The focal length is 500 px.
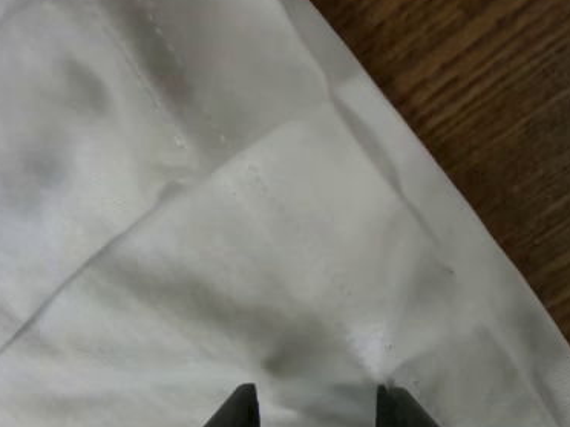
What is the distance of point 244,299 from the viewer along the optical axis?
0.101m

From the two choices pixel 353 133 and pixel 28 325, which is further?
pixel 28 325

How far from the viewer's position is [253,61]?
0.089m

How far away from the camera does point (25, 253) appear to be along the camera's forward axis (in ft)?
0.353

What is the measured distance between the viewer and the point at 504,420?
9.8 cm

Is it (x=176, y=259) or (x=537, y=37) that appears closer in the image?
(x=537, y=37)

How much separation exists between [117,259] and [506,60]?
0.270 feet

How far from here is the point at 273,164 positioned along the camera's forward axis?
0.093 metres

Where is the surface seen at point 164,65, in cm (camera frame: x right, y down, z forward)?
(-2.1, -2.6, 9.1)

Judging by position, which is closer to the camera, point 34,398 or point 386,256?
point 386,256

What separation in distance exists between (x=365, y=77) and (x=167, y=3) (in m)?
0.037

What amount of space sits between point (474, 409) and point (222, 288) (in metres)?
0.057

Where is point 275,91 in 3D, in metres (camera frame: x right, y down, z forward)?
(-0.002, -0.022, 0.090)

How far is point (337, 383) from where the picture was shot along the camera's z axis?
0.336 ft

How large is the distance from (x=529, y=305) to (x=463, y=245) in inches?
0.70

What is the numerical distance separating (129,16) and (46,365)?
77 mm

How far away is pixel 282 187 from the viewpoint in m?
0.094

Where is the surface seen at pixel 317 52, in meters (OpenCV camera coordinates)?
(0.006, -0.028, 0.087)

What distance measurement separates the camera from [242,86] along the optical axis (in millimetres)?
90

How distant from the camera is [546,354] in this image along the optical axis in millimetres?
93
